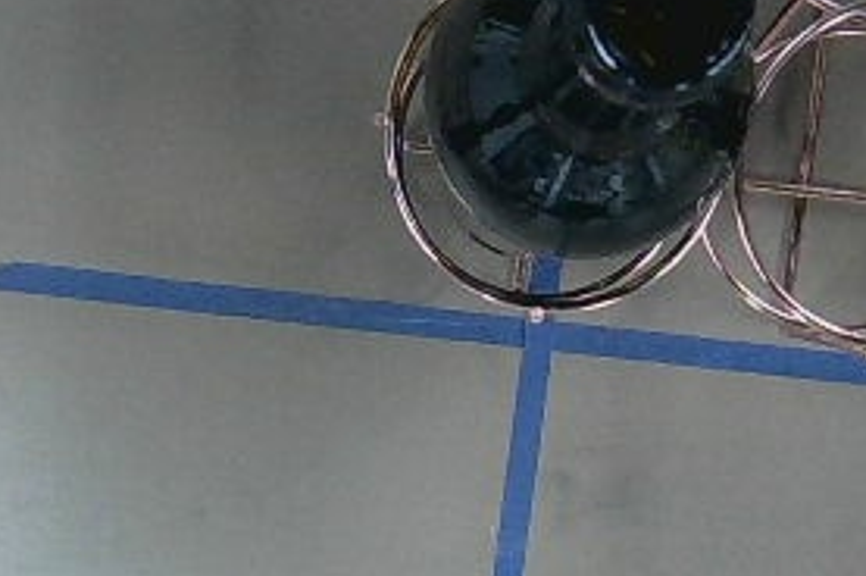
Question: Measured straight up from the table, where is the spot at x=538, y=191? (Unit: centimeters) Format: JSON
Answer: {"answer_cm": 16.8}

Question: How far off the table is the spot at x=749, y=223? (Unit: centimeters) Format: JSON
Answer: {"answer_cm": 0.0}

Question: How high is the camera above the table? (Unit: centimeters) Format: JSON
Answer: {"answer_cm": 47.8}

